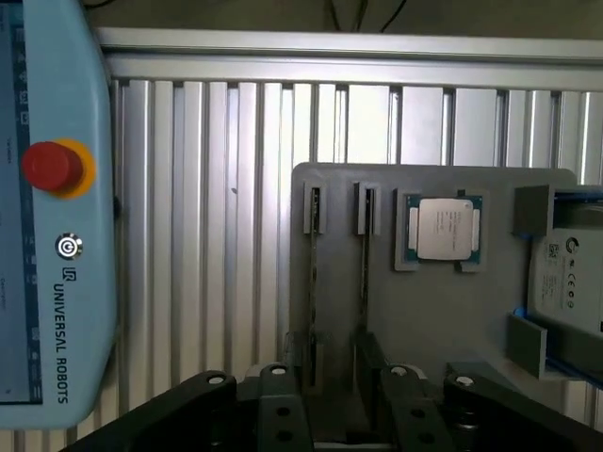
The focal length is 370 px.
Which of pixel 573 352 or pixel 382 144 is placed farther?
pixel 382 144

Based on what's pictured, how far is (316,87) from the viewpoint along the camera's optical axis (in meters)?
0.274

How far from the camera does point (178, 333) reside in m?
0.280

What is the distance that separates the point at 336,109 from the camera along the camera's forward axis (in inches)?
10.82

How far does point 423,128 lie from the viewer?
27.3 centimetres

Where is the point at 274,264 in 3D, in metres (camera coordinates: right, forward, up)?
(-0.019, 0.278, -0.025)

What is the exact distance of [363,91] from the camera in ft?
0.892

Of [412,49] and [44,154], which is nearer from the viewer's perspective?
[44,154]

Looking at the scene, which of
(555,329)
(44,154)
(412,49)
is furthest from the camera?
(412,49)

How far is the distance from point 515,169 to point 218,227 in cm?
22.2

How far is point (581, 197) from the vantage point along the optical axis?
22.1cm

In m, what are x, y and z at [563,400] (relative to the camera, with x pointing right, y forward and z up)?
(0.201, 0.280, -0.130)

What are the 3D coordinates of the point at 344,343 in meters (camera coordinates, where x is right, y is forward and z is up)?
(0.032, 0.271, -0.083)

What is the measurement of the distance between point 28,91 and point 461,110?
11.52 inches

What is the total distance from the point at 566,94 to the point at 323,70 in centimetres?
18.2

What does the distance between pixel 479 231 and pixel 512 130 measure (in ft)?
0.273

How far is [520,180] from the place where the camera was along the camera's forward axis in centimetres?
26.7

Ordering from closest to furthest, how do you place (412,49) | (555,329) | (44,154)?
(44,154) < (555,329) < (412,49)

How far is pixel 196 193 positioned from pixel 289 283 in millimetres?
97

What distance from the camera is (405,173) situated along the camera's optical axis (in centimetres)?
26.6

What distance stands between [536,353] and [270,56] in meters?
0.276

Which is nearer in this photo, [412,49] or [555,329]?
[555,329]

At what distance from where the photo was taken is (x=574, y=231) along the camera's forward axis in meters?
0.222
